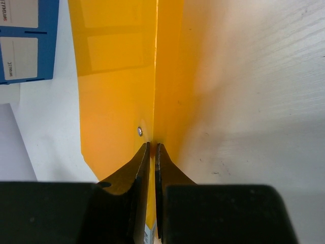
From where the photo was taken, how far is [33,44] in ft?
1.087

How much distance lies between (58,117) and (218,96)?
0.405 metres

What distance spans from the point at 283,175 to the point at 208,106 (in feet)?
0.244

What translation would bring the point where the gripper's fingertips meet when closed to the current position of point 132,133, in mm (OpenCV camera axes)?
(-30, -6, 90)

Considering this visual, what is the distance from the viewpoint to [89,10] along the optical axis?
0.790 ft

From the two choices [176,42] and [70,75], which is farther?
[70,75]

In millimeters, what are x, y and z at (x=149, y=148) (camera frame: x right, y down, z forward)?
(-8, 15, 129)

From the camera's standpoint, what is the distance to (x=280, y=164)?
0.139 meters

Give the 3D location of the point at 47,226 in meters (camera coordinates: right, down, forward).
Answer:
(-0.017, 0.015, 0.029)

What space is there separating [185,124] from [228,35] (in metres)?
0.084

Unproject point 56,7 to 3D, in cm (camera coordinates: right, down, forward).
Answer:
(-16.7, -18.4, 30.8)

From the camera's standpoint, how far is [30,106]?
0.618m

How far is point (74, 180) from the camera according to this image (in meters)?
0.493

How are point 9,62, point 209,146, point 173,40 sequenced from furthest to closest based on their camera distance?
point 9,62
point 209,146
point 173,40

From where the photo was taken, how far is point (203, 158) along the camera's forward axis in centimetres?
18.6

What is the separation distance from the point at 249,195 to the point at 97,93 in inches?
10.79

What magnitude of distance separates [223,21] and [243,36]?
19 mm

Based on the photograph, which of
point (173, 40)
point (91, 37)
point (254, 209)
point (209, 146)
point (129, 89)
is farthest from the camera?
point (91, 37)

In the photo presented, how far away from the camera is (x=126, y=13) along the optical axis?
7.70 inches

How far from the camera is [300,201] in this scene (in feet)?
0.445

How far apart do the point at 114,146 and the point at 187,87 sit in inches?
6.07

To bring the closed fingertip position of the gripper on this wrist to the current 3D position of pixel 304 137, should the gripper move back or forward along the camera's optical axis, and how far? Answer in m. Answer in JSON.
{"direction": "back", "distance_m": 0.025}

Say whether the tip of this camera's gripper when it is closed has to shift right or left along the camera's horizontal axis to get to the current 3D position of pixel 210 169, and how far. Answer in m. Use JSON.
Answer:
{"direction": "right", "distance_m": 0.051}

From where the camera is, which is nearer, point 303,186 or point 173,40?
point 303,186

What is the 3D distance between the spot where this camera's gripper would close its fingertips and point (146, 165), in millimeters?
52

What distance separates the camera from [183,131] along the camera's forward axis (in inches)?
7.66
